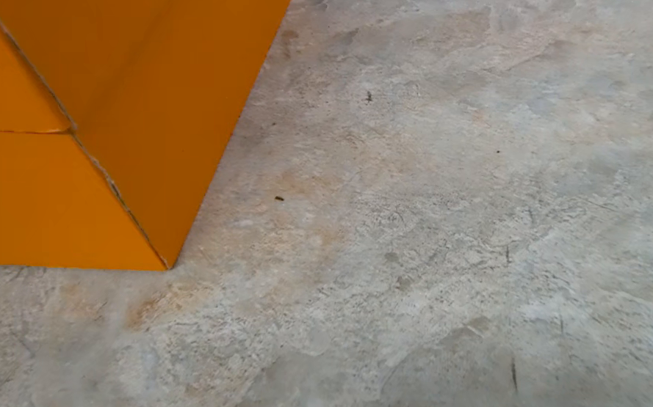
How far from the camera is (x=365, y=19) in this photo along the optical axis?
0.328 metres

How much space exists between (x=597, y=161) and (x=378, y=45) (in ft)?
0.496

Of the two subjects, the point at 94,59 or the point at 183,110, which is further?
the point at 183,110

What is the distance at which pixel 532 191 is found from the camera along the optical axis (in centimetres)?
21.9

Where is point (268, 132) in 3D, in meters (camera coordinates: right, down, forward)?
(-0.028, -0.036, 0.275)

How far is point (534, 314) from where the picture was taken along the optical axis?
18.3cm

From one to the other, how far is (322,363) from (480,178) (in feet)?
0.348

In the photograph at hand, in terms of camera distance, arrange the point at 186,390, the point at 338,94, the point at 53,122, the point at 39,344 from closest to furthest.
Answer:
the point at 53,122 → the point at 186,390 → the point at 39,344 → the point at 338,94

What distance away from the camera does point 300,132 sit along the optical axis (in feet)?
0.889

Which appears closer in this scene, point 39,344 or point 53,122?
point 53,122

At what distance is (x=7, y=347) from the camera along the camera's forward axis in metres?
0.224

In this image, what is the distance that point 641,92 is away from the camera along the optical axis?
0.244m

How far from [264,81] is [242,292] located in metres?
0.132

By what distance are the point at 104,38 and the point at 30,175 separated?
49 millimetres

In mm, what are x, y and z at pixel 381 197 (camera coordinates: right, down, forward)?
(27, -3, 234)

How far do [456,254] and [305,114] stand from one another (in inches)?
4.65

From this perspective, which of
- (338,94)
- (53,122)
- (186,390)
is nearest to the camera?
(53,122)

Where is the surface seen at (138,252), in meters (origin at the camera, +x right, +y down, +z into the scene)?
(-0.071, 0.017, 0.221)

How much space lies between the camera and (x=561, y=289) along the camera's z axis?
0.187 m

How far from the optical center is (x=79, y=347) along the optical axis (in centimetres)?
21.7

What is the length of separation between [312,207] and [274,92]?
0.281 ft

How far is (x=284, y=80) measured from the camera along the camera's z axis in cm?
30.1

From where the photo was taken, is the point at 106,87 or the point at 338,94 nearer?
the point at 106,87
